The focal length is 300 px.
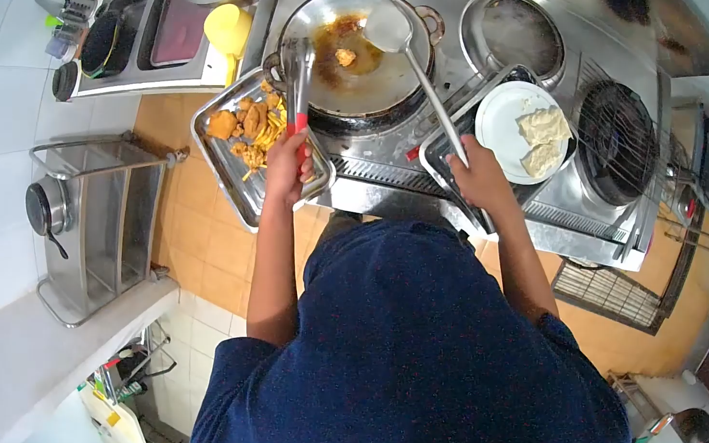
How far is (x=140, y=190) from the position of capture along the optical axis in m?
1.266

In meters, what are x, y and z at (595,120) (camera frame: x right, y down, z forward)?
(0.667, -0.282, 0.578)

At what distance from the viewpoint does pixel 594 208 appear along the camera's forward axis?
0.680m

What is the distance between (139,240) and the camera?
4.441 feet

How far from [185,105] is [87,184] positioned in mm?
788

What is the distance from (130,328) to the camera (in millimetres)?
1244

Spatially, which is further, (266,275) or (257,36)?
(257,36)

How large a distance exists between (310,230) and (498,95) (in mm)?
1145

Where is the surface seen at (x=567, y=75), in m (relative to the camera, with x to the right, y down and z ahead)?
(0.585, -0.404, 0.582)

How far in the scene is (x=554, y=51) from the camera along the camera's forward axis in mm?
549

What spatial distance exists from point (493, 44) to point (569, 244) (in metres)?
0.573

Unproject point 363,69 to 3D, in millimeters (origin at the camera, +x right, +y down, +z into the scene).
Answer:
(22, -357, 629)

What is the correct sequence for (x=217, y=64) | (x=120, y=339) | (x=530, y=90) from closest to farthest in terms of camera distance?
(x=530, y=90) → (x=217, y=64) → (x=120, y=339)

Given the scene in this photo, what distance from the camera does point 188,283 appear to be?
71.18 inches

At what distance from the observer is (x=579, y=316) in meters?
1.646

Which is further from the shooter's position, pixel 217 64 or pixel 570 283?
pixel 570 283

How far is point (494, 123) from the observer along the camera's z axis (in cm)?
56.0

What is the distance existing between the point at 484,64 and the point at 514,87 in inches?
5.13

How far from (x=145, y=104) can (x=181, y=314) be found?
1.402 metres

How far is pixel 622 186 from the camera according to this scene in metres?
0.619

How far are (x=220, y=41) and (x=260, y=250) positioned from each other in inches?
22.79

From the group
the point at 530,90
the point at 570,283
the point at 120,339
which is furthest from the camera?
the point at 570,283

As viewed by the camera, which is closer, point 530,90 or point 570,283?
point 530,90
